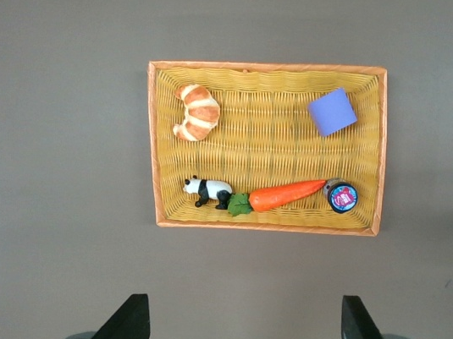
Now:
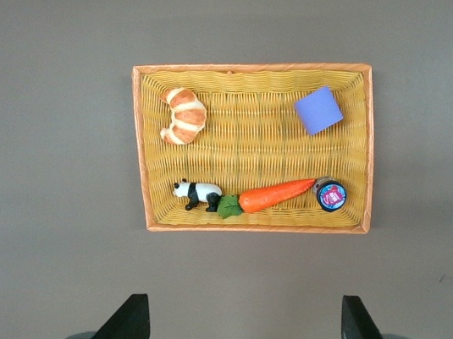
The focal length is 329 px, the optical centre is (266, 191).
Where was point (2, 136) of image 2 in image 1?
[14, 127]
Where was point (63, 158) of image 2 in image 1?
[75, 151]
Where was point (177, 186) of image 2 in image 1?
[187, 182]
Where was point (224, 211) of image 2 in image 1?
[234, 209]
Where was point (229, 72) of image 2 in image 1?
[244, 70]
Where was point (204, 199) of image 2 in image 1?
[214, 197]
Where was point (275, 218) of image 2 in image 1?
[284, 218]
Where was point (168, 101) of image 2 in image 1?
[182, 98]
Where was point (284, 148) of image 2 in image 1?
[295, 148]
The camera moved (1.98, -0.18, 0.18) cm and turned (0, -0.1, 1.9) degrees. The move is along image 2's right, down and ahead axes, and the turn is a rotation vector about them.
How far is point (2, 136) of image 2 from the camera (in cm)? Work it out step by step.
Same point in image 1: (14, 127)
Lens distortion: small
Corrected for the turn = (14, 127) rotated by (0, 0.1, -1.9) degrees = (13, 135)
Disparity in x = 13 - 2 = 11 px
Pixels from centre = 13 - 266 = -253 px
Depth = (focal length × move right - pixels from centre × move ahead) / disparity = (329 × 1.98 - (-253) × 0.18) / 11 = (651.42 - (-45.54)) / 11 = 696.96 / 11 = 63.4 cm
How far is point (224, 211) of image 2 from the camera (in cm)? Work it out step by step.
Same point in image 1: (234, 209)
Lens distortion: small
Corrected for the turn = (234, 209) rotated by (0, 0.1, -1.9) degrees = (235, 210)
Disparity in x = 235 - 224 = 11 px
Pixels from centre = 235 - 266 = -31 px
Depth = (focal length × move right - pixels from centre × move ahead) / disparity = (329 × 1.98 - (-31) × 0.18) / 11 = (651.42 - (-5.58)) / 11 = 657 / 11 = 59.7 cm
